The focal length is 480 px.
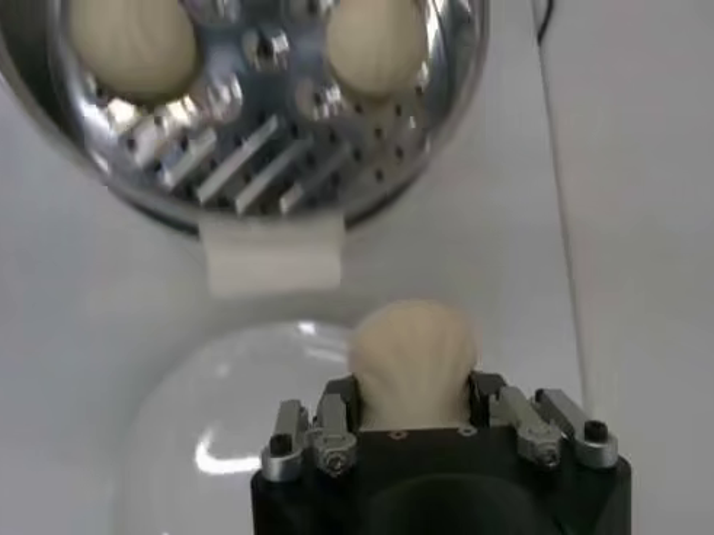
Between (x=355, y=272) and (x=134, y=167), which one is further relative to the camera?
(x=355, y=272)

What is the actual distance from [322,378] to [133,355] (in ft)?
0.586

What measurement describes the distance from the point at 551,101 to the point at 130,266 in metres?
0.504

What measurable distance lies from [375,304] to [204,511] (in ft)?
0.830

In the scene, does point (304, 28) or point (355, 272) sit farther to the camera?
point (355, 272)

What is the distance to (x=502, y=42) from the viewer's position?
56.7cm

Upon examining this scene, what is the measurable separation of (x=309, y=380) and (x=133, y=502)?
18.6 centimetres

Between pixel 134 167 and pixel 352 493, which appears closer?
pixel 352 493

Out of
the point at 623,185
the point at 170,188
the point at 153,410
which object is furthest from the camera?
the point at 623,185

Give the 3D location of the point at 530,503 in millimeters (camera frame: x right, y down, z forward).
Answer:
(47, 64, 124)

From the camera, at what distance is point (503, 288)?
52.9 centimetres

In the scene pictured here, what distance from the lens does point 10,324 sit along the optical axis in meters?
0.450

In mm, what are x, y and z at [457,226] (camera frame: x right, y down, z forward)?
(113, -46, 532)

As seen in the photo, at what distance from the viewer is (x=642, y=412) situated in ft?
1.745

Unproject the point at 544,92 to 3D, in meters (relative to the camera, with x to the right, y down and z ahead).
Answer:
(0.229, -0.213, 0.570)

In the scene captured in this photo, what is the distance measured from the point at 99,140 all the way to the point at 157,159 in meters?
0.038

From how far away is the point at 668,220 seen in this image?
572 millimetres

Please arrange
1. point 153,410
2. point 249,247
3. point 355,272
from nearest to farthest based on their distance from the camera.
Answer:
point 249,247, point 153,410, point 355,272

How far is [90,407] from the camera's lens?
1.477 feet

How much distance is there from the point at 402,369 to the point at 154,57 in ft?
0.834

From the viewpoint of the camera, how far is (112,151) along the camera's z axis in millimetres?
335

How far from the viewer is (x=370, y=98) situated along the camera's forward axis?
0.355m

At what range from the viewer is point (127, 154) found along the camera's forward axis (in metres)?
0.336
